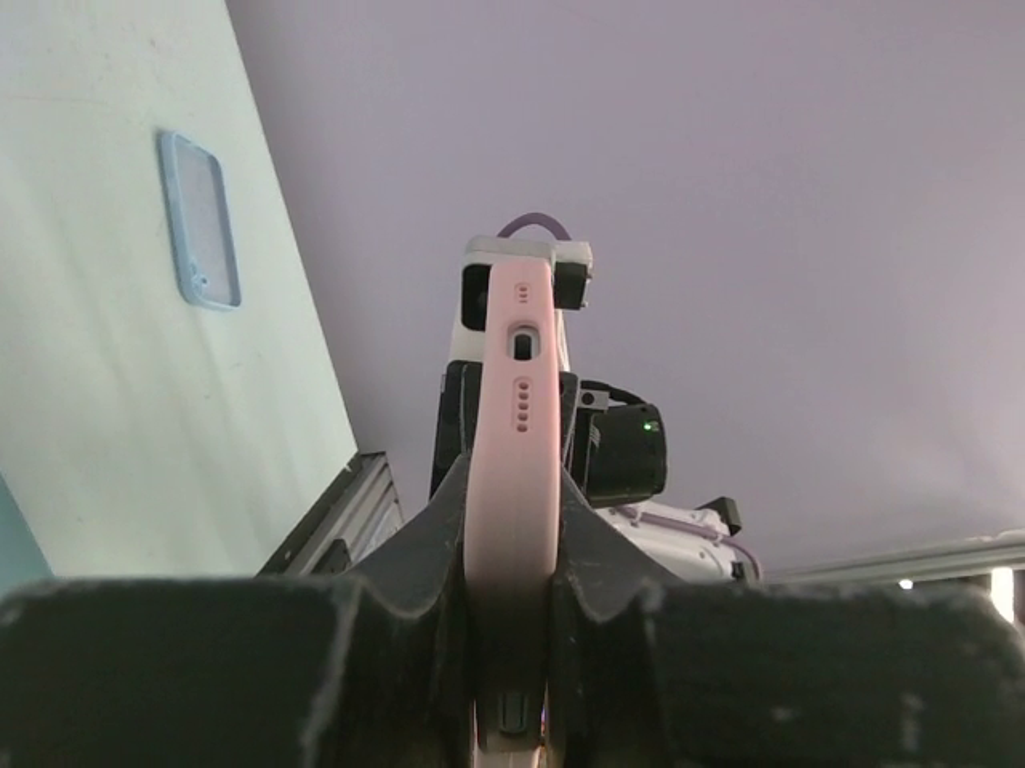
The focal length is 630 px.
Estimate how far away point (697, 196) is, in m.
0.780
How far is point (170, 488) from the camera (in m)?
0.463
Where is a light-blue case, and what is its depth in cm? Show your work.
Pixel: (194, 180)
Opposite edges: (188, 139), (212, 307)
Apparent size = sqrt((212 - 188)^2 + (307 - 139)^2) = 170 px
Real size: about 15.6 cm
Distance = focal length * real size / apparent size = 630 * 15.6 / 170 = 57.8 cm
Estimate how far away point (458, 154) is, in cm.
79.0
